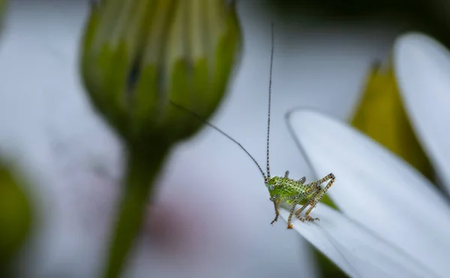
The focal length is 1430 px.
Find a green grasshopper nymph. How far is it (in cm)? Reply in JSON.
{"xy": [282, 183], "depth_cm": 12.4}
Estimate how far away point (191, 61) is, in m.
0.118
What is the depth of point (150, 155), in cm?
12.5
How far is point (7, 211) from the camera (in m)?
0.141
